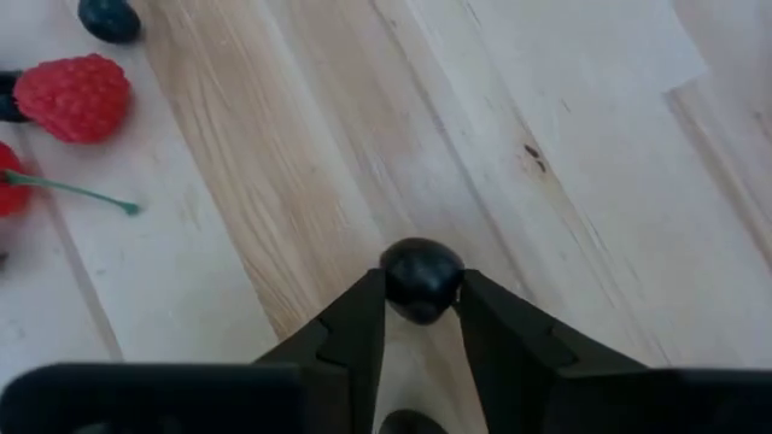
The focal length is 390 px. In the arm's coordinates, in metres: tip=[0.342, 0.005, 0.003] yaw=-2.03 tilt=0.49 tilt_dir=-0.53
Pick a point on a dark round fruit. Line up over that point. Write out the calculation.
Dark round fruit: at (422, 265)
Going straight down, the gripper lands at: (425, 283)
Error right in the image ≈ -0.002 m
Error up in the image ≈ 0.006 m
Image right, in the arm's axes = (cos(yaw), sin(yaw)) = (cos(-2.03), sin(-2.03)) = (-0.443, -0.896)
Image up, in the arm's axes = (-sin(yaw), cos(yaw)) = (0.896, -0.443)
Move = error right · image right + error up · image up = -0.002 · (-0.443, -0.896) + 0.006 · (0.896, -0.443) = (0.006, -0.001) m
Target = tip + move = (0.342, 0.005) + (0.006, -0.001) = (0.348, 0.004) m
Length of the move = √(0.006² + (-0.001)²) = 0.006 m
Lined up to begin with (within 0.02 m)? 0.006 < 0.02, so yes
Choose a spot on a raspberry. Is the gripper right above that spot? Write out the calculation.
Raspberry: at (70, 92)
Going straight down, the gripper lands at: (425, 283)
Error right in the image ≈ -0.100 m
Error up in the image ≈ 0.053 m
Image right, in the arm's axes = (cos(yaw), sin(yaw)) = (cos(-2.03), sin(-2.03)) = (-0.443, -0.896)
Image up, in the arm's axes = (-sin(yaw), cos(yaw)) = (0.896, -0.443)
Move = error right · image right + error up · image up = -0.100 · (-0.443, -0.896) + 0.053 · (0.896, -0.443) = (0.092, 0.066) m
Target = tip + move = (0.342, 0.005) + (0.092, 0.066) = (0.434, 0.071) m
Length of the move = √(0.092² + 0.066²) = 0.113 m
Lined up (within 0.02 m)? 0.113 ≥ 0.02, so no
